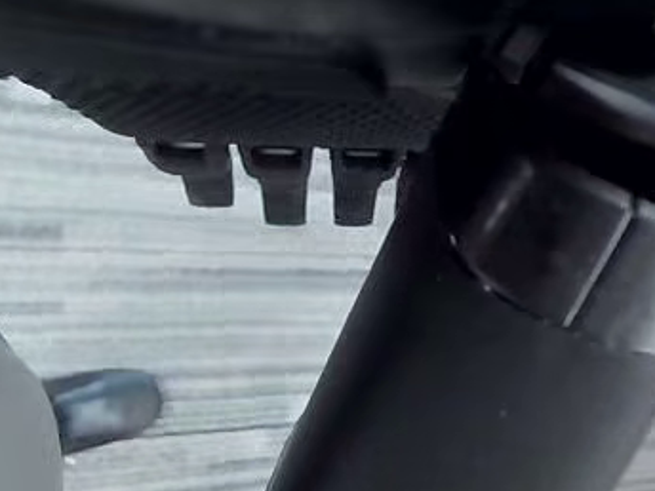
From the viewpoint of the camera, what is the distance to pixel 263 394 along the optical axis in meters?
0.588

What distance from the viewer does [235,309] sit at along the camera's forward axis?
59.7cm

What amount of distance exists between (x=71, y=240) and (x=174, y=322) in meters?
0.123

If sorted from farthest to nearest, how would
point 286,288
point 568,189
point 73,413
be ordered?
point 286,288 > point 73,413 > point 568,189

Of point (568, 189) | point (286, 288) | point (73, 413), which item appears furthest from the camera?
point (286, 288)

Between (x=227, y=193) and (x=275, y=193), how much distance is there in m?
0.012

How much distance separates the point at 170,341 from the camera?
1.894 ft

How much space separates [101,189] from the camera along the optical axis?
0.591m

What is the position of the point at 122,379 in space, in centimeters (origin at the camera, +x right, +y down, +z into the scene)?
(-19.7, 13.0, 55.1)

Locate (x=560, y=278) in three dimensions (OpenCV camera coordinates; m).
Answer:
(0.018, 0.003, 0.043)

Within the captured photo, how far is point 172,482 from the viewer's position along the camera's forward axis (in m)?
0.552

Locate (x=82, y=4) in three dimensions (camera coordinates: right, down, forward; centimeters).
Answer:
(-1.8, -1.7, 4.5)

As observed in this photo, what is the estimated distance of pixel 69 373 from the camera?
552mm

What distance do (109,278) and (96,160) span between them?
11.8 cm

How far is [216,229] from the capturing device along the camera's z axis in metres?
0.608

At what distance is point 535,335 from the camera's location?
0.044 metres

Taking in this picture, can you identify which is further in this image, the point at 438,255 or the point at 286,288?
the point at 286,288

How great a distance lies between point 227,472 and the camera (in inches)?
22.27

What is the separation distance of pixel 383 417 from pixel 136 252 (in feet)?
1.879

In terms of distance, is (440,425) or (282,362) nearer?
(440,425)

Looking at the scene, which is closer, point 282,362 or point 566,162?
point 566,162

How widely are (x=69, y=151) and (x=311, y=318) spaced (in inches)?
11.37
